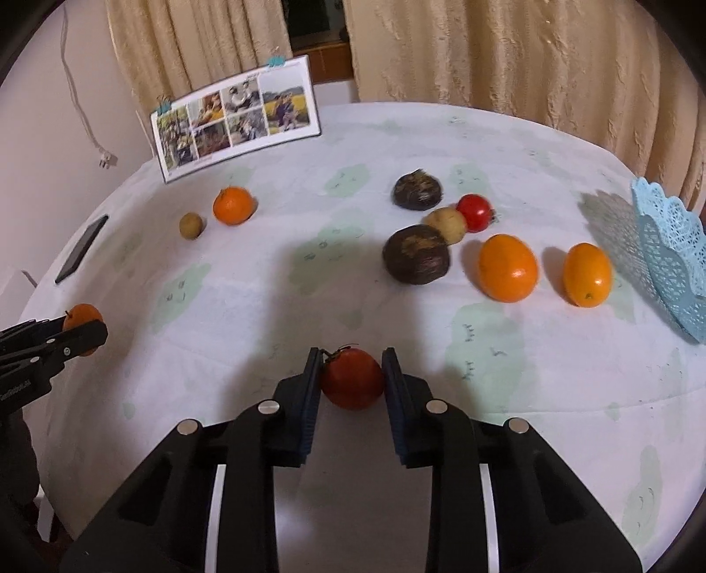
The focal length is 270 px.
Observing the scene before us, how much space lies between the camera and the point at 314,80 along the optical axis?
603 mm

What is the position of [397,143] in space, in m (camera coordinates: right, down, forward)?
(0.062, -0.189, 0.312)

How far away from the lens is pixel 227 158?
37.7cm

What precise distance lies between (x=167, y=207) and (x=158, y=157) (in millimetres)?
158

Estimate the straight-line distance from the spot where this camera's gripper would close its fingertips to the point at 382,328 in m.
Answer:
0.027

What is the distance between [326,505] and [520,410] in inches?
3.86

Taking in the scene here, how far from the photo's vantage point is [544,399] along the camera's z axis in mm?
101

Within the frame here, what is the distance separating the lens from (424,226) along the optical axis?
0.159 meters

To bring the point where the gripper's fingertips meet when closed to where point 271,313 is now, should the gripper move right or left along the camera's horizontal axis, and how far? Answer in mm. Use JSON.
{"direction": "left", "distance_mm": 49}

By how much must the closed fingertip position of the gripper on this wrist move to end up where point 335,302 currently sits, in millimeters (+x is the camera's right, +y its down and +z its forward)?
(-9, -29, 30)

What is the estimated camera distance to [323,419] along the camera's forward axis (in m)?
0.115

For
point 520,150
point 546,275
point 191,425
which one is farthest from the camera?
point 520,150

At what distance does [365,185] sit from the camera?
24.5 centimetres

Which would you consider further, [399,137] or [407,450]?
[399,137]

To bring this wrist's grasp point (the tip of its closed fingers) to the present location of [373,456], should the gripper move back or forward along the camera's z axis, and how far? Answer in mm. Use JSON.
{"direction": "back", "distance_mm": 28}

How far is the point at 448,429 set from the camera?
0.064 m

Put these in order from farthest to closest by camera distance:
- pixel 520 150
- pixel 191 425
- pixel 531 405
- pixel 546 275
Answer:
1. pixel 520 150
2. pixel 546 275
3. pixel 531 405
4. pixel 191 425

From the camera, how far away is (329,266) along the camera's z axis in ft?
0.587

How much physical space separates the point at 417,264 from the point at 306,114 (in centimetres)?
34.6

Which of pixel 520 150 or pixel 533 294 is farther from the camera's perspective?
pixel 520 150

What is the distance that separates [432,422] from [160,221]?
0.360 meters

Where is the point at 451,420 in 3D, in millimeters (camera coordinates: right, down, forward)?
(29, 38, 68)

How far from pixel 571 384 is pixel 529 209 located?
0.526ft

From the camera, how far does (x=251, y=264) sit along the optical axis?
0.192 meters

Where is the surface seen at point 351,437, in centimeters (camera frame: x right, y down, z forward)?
(0.1, 6.6, 10.8)

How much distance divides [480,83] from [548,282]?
2.051ft
